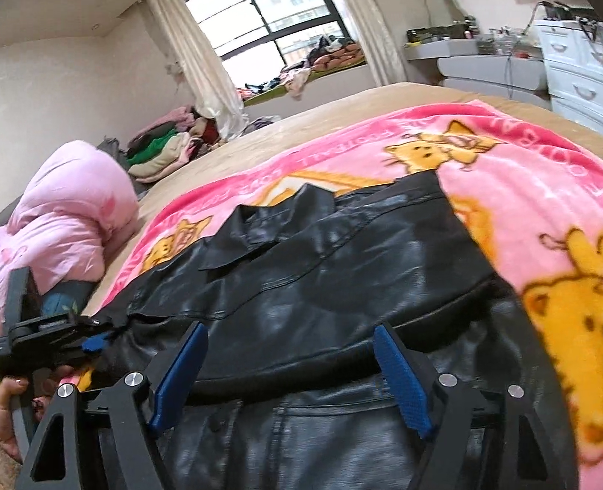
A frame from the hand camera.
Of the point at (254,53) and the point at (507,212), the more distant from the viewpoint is the point at (254,53).
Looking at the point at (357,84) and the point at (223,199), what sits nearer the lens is the point at (223,199).
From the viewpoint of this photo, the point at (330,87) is 2.40 m away.
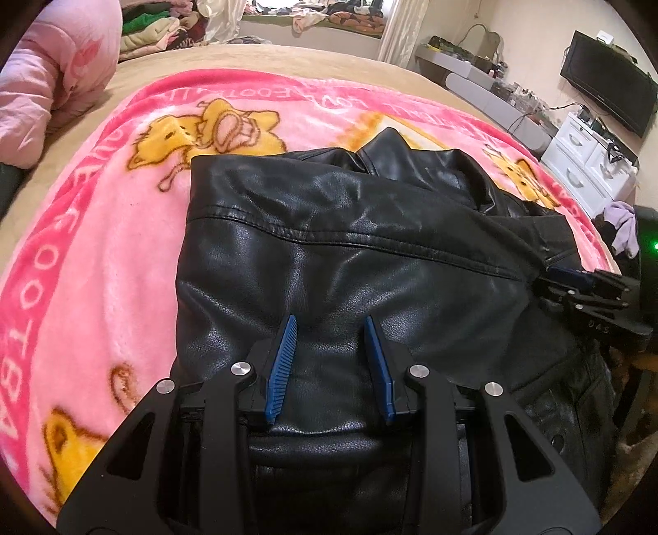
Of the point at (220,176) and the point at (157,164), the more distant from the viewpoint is the point at (157,164).
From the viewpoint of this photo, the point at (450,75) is 1.60 m away.
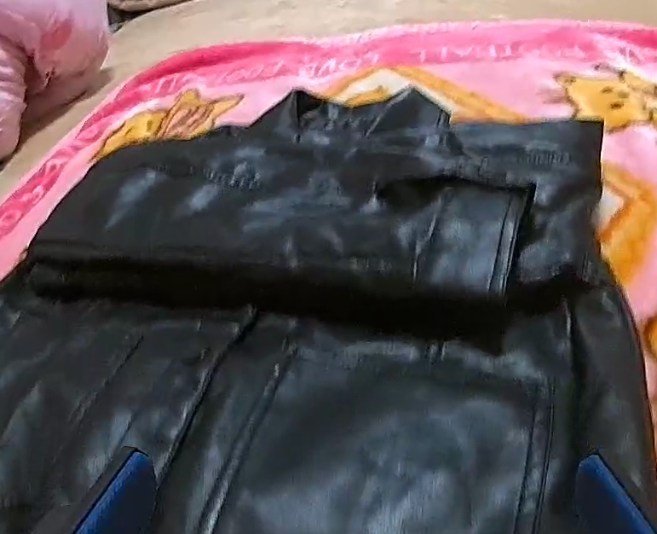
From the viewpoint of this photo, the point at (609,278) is 0.24 m away.
